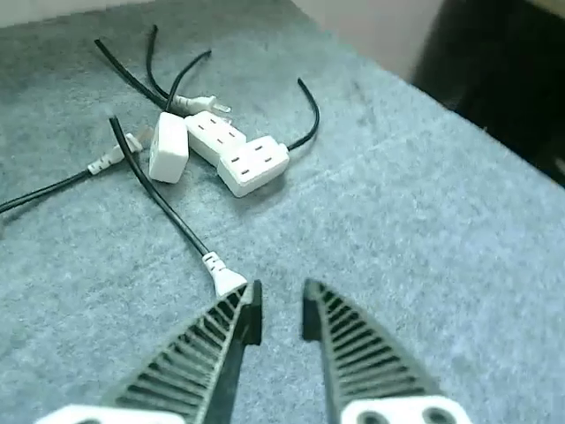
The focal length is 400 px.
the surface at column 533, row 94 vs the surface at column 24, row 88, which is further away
the surface at column 533, row 94
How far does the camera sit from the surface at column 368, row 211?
~33.1 centimeters
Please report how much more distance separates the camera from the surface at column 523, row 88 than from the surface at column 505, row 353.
~80.8 centimeters
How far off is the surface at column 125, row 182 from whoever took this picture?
~29.6 centimeters
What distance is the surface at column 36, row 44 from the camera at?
~37.7 centimeters
